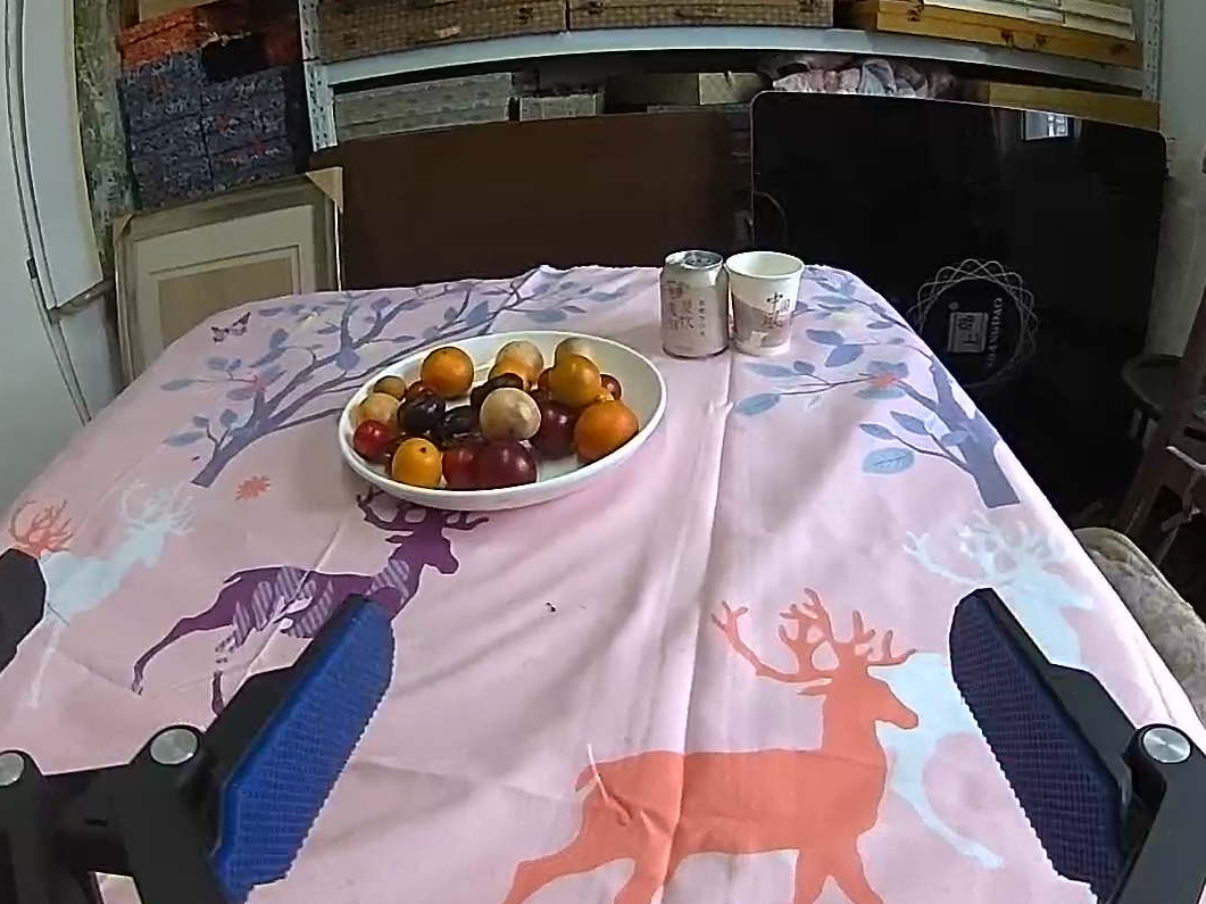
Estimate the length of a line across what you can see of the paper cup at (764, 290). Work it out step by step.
Real size ≈ 10.3 cm
Edge pixels: (764, 250), (764, 354)
Size in pixels = 354 − 250 = 104 px
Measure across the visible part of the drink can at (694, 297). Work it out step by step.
Real size ≈ 10.1 cm
Edge pixels: (694, 250), (694, 357)
Size in pixels = 357 − 250 = 107 px
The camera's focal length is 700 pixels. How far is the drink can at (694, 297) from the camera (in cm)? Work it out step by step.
Depth = focal length × real size ÷ size in pixels = 700 × 10.1 ÷ 107 = 66.1 cm
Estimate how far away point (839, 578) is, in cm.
39.6
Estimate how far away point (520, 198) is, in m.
1.370
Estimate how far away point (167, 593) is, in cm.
37.5
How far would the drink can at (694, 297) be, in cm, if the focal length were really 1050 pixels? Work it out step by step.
Depth = focal length × real size ÷ size in pixels = 1050 × 10.1 ÷ 107 = 99.1 cm
